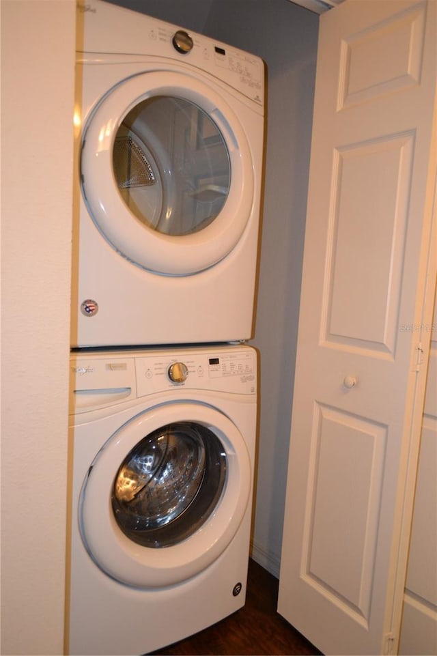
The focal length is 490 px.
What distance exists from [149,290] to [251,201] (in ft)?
1.30

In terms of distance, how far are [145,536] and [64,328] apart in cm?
88

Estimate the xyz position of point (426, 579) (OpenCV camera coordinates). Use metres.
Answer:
(0.53, 0.64, 1.23)

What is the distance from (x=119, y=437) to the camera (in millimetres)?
1183

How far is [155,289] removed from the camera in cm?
125

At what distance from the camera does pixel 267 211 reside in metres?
1.80

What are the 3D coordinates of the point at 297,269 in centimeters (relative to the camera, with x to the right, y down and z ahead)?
(27, -20, 167)

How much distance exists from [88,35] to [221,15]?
1.09 meters

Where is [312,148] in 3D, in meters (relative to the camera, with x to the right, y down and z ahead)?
(0.27, -0.52, 1.40)

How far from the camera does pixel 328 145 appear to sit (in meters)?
1.34

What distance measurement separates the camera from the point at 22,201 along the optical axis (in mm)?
598

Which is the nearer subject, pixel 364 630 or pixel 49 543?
pixel 49 543

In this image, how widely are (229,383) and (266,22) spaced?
1.32 metres

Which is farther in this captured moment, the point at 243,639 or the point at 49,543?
the point at 243,639

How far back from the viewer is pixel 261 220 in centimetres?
143

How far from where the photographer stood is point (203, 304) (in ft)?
4.41

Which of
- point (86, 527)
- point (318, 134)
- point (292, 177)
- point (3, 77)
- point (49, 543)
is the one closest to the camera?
point (3, 77)

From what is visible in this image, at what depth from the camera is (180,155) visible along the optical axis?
52.3 inches

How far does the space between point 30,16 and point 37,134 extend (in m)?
0.14

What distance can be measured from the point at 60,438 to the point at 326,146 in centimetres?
108

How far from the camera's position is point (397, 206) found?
1167 millimetres

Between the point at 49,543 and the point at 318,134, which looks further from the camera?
the point at 318,134

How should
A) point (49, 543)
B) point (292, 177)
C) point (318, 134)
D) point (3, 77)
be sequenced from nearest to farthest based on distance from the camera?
point (3, 77) < point (49, 543) < point (318, 134) < point (292, 177)
